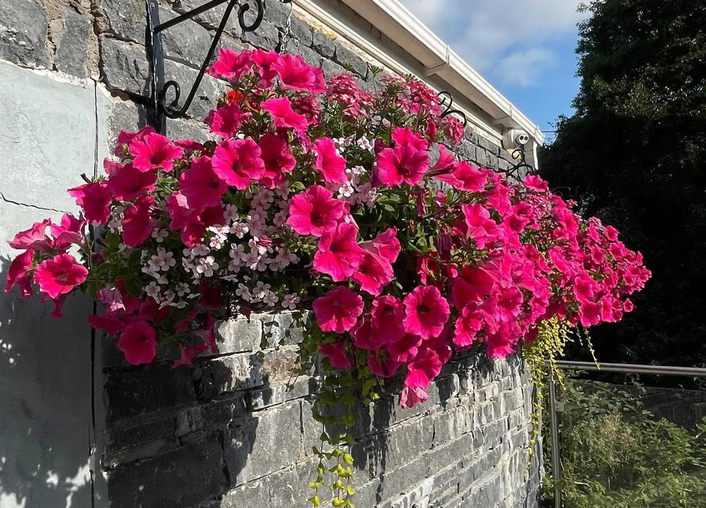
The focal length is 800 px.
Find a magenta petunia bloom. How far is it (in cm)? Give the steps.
Pixel: (339, 252)
Endpoints: (331, 277), (349, 224)
Size in pixels = sqrt((349 - 331)^2 + (277 - 224)^2) = 56 px
Physical size: about 6.8 cm
Depth = focal length * physical size / size in pixels = 800 * 6.8 / 56 = 97.1 cm
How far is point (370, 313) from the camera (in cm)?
102.8
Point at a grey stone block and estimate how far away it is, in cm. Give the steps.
Pixel: (147, 391)
Endpoints: (105, 398), (193, 382)
Size in pixels = sqrt((193 - 105)^2 + (398 - 382)^2) = 89 px
Physical size: about 13.8 cm
Depth = focal length * physical size / size in pixels = 800 * 13.8 / 89 = 124.0 cm
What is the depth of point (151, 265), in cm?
99.4
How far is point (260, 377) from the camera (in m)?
1.490
